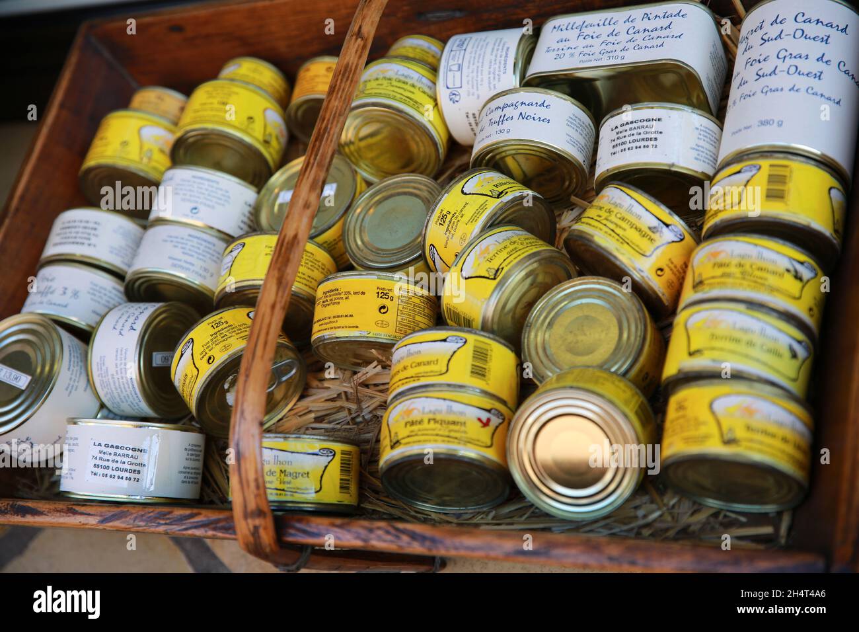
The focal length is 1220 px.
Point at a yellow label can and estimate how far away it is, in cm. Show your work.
Pixel: (738, 346)
Edge pixels: (669, 340), (813, 352)
Apparent size = sqrt((813 - 669)^2 + (352 - 340)^2) = 144 px
True size: about 6.9 cm
Depth = focal length * true size / apparent size = 1220 * 6.9 / 144 = 58.5 cm
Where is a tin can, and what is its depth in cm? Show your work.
Pixel: (581, 443)
Edge pixels: (536, 505), (627, 381)
Apparent size = sqrt((627 - 536)^2 + (505 - 381)^2) = 154 px
True size: about 7.6 cm
Depth = focal length * true size / apparent size = 1220 * 7.6 / 154 = 60.2 cm
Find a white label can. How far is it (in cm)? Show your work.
Pixel: (131, 460)
Edge pixels: (66, 457), (202, 463)
Apparent size = sqrt((202 - 66)^2 + (463 - 457)^2) = 136 px
True size: about 7.9 cm
Depth = focal length * true size / apparent size = 1220 * 7.9 / 136 = 70.9 cm
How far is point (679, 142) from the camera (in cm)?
67.1
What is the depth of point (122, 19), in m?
0.91
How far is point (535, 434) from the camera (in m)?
0.61
